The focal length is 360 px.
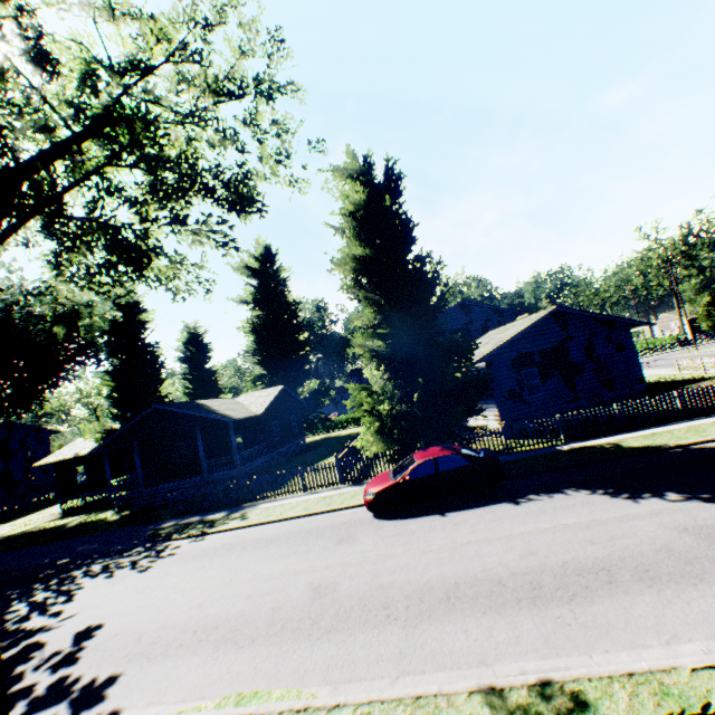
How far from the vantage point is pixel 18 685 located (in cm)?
729

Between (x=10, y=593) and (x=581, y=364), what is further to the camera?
(x=581, y=364)

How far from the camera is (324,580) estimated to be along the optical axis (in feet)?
28.6

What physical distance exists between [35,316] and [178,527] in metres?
23.4

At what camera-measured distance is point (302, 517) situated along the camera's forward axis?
14133 millimetres

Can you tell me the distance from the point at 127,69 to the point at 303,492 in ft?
54.4

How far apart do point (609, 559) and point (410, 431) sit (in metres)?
9.20

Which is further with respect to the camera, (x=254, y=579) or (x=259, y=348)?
(x=259, y=348)

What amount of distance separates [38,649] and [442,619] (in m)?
9.65

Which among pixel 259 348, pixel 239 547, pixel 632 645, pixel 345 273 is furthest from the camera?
pixel 259 348

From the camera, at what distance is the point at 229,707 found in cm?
549

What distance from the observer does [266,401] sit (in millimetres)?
31016

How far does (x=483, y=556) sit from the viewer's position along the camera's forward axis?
26.7 feet

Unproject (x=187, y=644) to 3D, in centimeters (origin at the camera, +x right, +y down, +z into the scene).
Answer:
(-352, 592, 739)

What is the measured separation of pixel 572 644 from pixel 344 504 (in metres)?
9.85

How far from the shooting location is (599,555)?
719 centimetres

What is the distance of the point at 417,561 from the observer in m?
8.62

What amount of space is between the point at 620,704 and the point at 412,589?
13.0 feet

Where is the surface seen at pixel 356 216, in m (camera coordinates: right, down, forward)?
(-0.03, -6.82, 17.25)

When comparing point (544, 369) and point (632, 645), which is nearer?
point (632, 645)

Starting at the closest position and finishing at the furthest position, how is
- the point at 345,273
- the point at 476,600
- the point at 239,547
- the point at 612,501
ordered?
the point at 476,600
the point at 612,501
the point at 239,547
the point at 345,273

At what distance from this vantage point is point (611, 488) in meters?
10.2

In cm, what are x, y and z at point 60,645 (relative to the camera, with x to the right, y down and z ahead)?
(-705, 683, 849)
